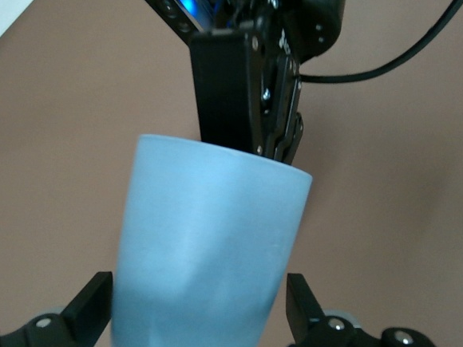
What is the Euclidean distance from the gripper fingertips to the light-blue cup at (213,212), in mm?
68 mm
